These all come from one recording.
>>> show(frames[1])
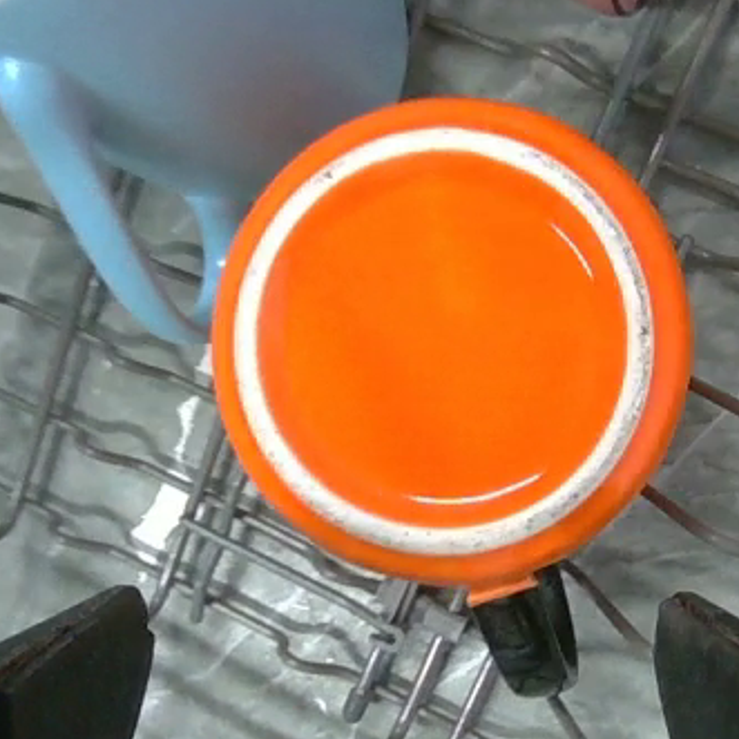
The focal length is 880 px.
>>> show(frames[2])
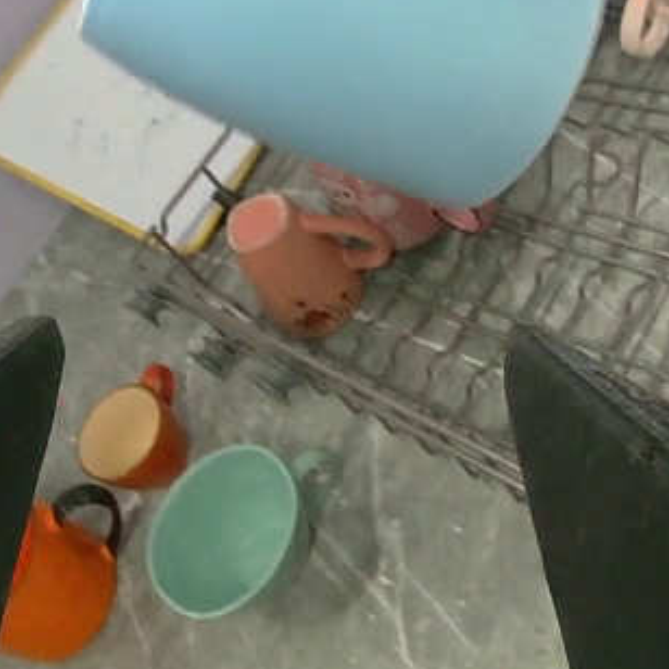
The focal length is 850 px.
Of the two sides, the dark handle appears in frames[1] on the right.
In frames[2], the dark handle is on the left.
